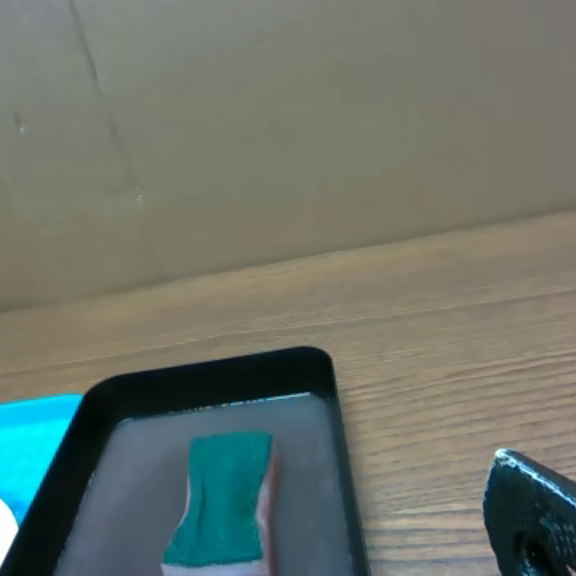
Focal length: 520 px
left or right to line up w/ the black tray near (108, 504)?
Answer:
Confirmed: left.
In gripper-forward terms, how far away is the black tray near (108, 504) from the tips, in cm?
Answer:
About 17.7 cm.
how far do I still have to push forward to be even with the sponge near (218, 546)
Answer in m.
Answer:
0.106 m along the approach axis.
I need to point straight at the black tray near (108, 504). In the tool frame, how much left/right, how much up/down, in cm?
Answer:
Shift 8.4 cm left and 20.1 cm down.
